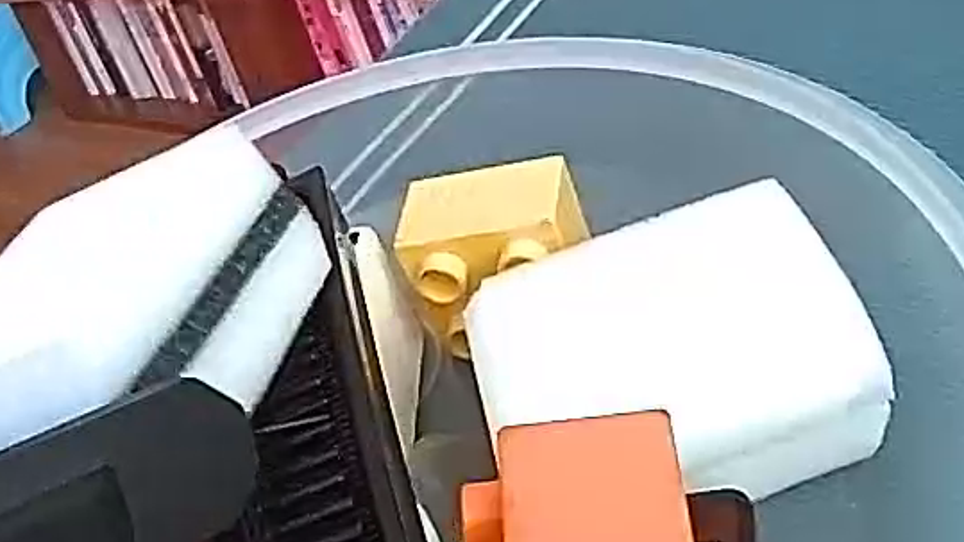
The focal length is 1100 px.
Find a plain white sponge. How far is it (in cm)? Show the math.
Location: (719, 315)
Edge pixels: (491, 428), (862, 305)
Span in pixels = sqrt((862 - 491)^2 + (428 - 305)^2) = 391 px
True span: about 5.9 cm
Depth = focal length * true span / span in pixels = 1100 * 5.9 / 391 = 16.6 cm
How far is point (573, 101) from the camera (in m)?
0.226
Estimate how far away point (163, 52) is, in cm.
185.0
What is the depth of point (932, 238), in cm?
16.5
